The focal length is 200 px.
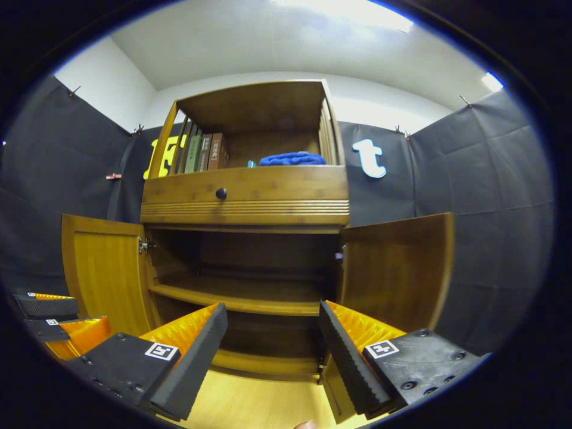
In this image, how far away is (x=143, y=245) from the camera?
0.425m

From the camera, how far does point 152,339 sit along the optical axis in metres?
0.066

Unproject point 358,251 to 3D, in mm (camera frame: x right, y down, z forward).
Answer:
(130, 73, 316)

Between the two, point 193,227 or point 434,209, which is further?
point 434,209

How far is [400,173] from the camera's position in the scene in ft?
3.302

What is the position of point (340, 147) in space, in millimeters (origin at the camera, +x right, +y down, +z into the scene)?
(142, -194, 447)

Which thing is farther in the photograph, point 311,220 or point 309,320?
point 309,320

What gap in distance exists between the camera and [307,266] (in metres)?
0.769

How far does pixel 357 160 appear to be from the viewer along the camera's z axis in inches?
39.86

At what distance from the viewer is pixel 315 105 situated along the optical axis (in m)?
0.630

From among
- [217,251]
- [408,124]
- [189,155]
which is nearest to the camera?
[189,155]

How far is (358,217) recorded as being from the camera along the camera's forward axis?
3.146 feet

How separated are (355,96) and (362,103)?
91mm

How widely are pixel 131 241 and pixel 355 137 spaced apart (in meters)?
1.246

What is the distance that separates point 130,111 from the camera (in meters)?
0.923

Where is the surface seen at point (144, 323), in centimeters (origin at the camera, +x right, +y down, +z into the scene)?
(-41.0, 36.8, 35.5)

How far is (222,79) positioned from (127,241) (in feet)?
5.267

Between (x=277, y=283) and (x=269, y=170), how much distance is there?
1.543ft

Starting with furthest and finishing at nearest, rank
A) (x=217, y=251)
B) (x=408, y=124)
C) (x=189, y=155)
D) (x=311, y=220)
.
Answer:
(x=408, y=124), (x=217, y=251), (x=189, y=155), (x=311, y=220)

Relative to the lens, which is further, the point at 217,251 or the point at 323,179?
the point at 217,251

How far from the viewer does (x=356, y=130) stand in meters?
1.065

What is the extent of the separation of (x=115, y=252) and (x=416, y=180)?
144.9cm

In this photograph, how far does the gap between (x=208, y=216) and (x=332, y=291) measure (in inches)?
16.03
